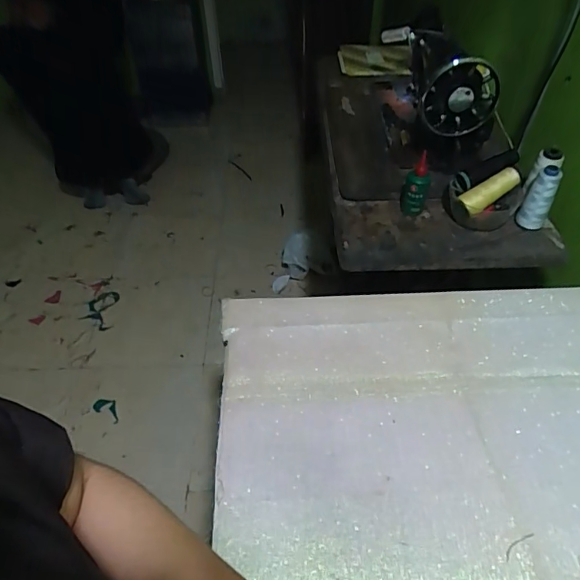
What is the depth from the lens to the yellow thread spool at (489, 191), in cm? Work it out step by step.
Edge pixels: (464, 206), (519, 174)
True size parallel to the image plane ~ 11.1 cm
Apparent size = sqrt((519 - 464)**2 + (206 - 174)**2) = 64 px
Focal length ~ 470 px
Depth = focal length * true size / apparent size = 470 * 11.1 / 64 = 81.5 cm
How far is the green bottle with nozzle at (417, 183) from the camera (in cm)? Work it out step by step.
Edge pixels: (425, 150), (408, 216)
True size parallel to the image plane ~ 12.2 cm
Apparent size = sqrt((425 - 408)**2 + (216 - 150)**2) = 68 px
Depth = focal length * true size / apparent size = 470 * 12.2 / 68 = 84.3 cm
